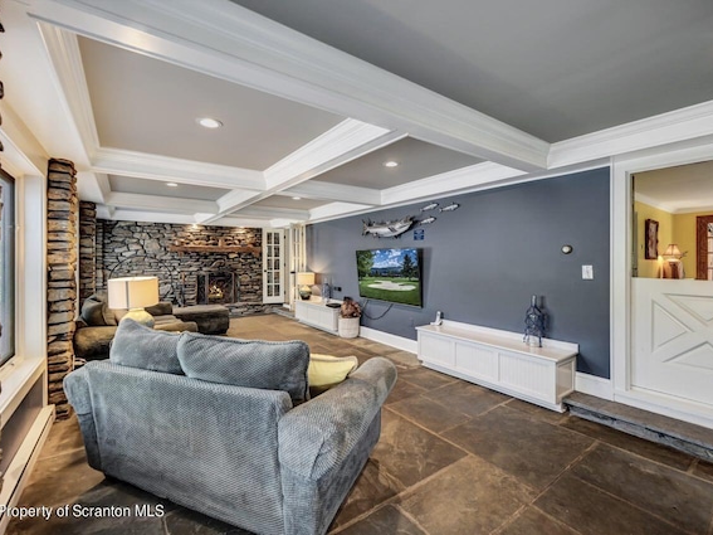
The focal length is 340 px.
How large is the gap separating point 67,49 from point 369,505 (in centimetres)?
285

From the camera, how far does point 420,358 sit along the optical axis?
14.6 ft

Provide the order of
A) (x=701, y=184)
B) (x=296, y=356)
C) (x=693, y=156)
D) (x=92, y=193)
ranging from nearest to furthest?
(x=296, y=356)
(x=693, y=156)
(x=701, y=184)
(x=92, y=193)

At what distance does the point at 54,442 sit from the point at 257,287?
246 inches

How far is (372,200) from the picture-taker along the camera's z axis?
202 inches

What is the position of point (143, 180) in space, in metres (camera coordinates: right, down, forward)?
(-2.83, -1.16, 4.39)

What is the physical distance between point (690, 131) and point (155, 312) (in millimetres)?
6681

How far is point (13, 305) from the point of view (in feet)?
8.19

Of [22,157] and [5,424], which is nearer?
[5,424]

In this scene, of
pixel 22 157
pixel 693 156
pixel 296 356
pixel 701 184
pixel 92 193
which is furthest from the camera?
pixel 92 193

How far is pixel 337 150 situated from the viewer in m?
2.84

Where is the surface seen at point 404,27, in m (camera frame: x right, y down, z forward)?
(0.22, -1.12, 1.58)

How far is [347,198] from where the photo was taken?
192 inches

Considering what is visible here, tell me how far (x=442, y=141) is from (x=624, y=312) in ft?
7.59

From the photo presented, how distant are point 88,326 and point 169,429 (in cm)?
292

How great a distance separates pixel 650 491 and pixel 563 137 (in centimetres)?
266

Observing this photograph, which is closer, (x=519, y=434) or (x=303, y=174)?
(x=519, y=434)

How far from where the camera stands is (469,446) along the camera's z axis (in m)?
2.56

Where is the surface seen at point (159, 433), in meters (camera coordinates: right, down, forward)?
(-1.10, 0.92, 1.84)

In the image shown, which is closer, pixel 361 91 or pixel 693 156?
pixel 361 91

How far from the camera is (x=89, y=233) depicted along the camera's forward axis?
5.08m

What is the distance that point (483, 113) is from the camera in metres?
2.52

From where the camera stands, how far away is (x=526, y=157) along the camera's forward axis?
3.00m
